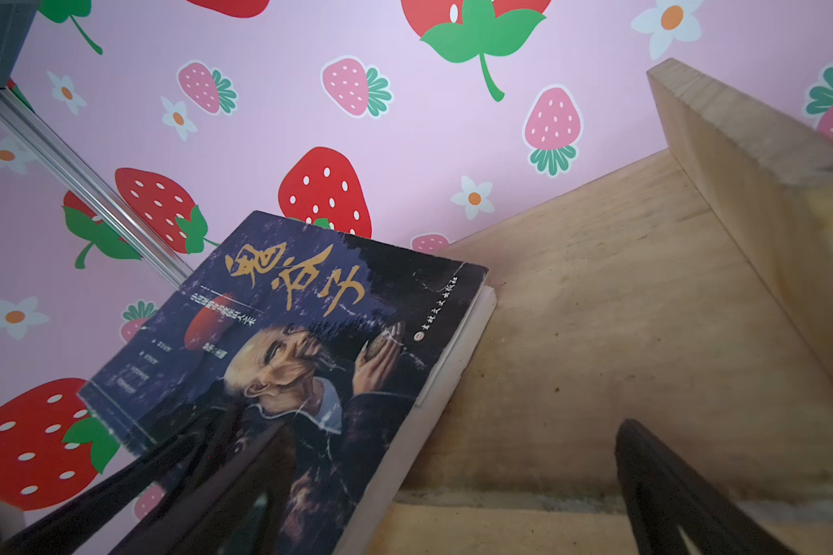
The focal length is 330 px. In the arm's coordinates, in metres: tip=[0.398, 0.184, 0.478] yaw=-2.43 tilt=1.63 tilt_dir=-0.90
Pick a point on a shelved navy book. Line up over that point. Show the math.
Shelved navy book: at (321, 326)
Going straight down, the gripper lands at: (521, 525)
Offset right in the picture ≈ -0.066 m
Offset up in the picture ≈ 0.074 m
Picture right, in the arm's axes = (cos(yaw), sin(yaw)) = (cos(-2.43), sin(-2.43)) = (-0.757, -0.653)
Picture up, in the arm's axes = (-sin(yaw), cos(yaw)) = (0.653, -0.757)
Move = offset right · picture right + offset up · picture up = -0.066 · (-0.757, -0.653) + 0.074 · (0.653, -0.757) = (0.098, -0.013) m
Target = tip + move = (0.398, 0.184) + (0.098, -0.013) = (0.496, 0.171) m
Length of the move = √(0.098² + (-0.013)²) = 0.099 m
Lined up already (within 0.02 m)? 0.099 ≥ 0.02, so no
